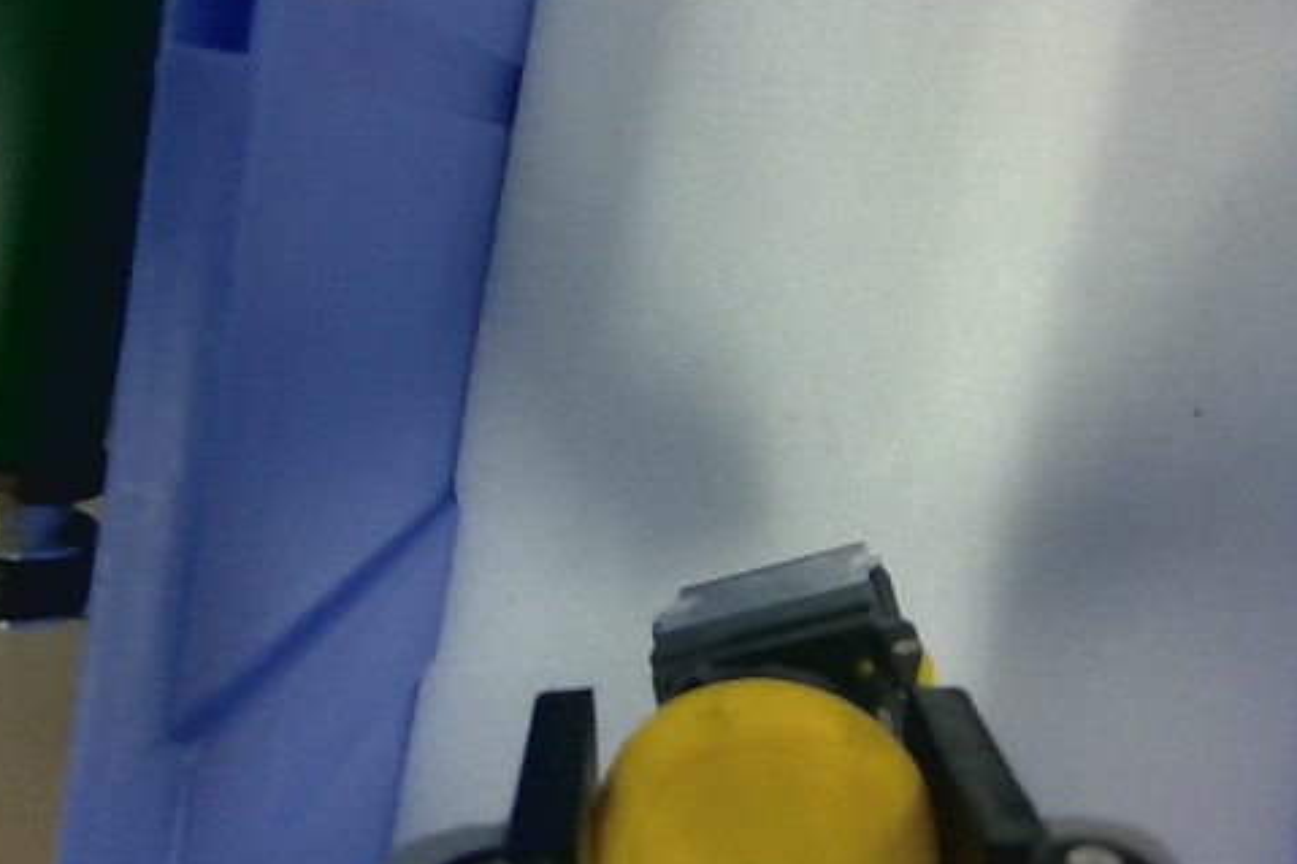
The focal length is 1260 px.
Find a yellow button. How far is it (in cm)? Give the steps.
Position in the image: (764, 811)
Edges: (599, 819), (932, 819)
Size in pixels = 932 − 599 = 333 px
Real size ≈ 3.7 cm
Distance from the camera = focal length × real size / size in pixels = 1260 × 3.7 / 333 = 14.0 cm
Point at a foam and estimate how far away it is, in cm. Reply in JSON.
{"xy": [992, 212], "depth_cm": 21.9}
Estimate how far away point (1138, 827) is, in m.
0.222
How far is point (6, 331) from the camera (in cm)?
20.3
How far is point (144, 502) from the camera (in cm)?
13.3
